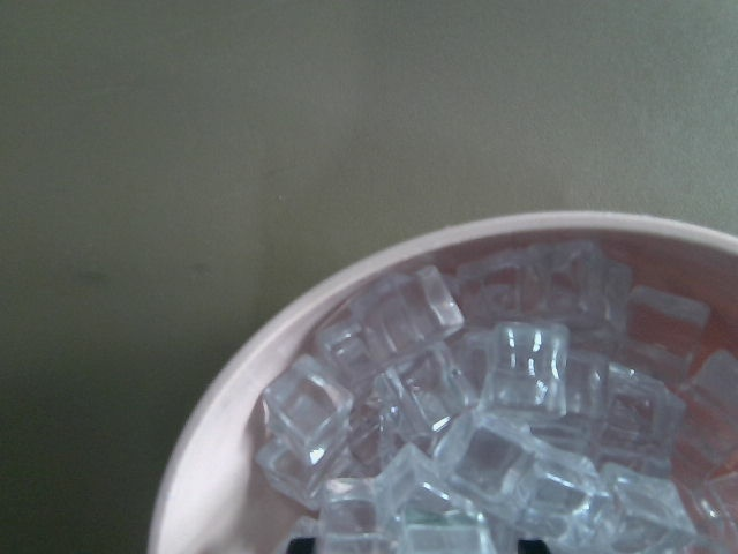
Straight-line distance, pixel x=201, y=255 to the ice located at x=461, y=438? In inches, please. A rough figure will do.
The segment joining pixel x=201, y=255 and the ice located at x=461, y=438 has a length of 5 in.
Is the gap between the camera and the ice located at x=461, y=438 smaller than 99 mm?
no
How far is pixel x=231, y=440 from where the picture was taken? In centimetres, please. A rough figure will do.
Seen from the camera, pixel x=231, y=440 lies at a depth of 16 cm.
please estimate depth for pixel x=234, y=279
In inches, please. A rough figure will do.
The estimated depth of pixel x=234, y=279 from the camera is 9 in.
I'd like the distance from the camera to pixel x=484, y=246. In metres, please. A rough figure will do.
Measured from the camera, pixel x=484, y=246 is 0.15 m away.
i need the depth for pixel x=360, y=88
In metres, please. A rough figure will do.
In camera coordinates, pixel x=360, y=88 has a depth of 0.21 m.
